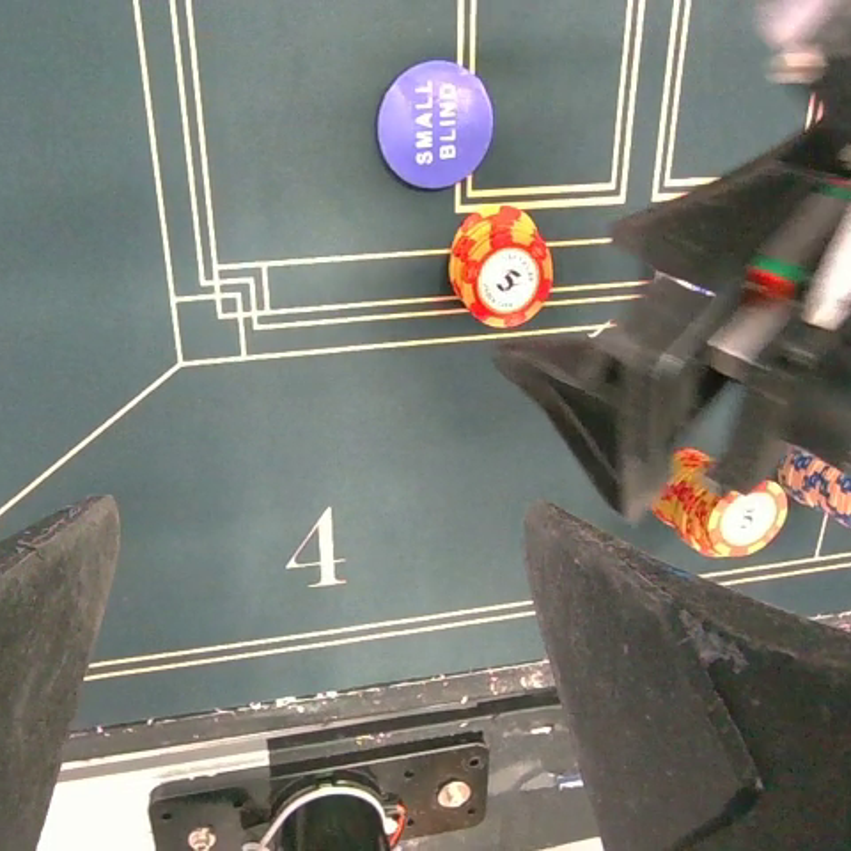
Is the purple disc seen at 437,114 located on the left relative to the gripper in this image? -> no
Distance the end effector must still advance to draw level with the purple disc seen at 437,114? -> 19.4 centimeters
